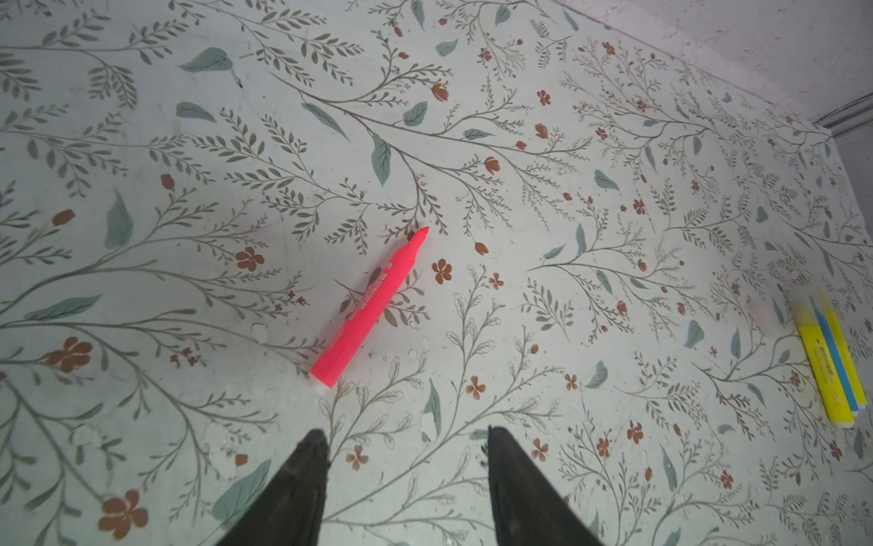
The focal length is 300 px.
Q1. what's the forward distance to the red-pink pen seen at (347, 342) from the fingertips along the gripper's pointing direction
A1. Approx. 0.083 m.

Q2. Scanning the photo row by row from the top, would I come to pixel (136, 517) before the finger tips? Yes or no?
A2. No.

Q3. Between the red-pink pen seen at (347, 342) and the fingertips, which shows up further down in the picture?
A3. The fingertips.

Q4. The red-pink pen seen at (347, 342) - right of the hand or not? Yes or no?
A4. No.

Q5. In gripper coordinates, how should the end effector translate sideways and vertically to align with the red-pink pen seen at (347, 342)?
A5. Left: 0.036 m / down: 0.029 m.

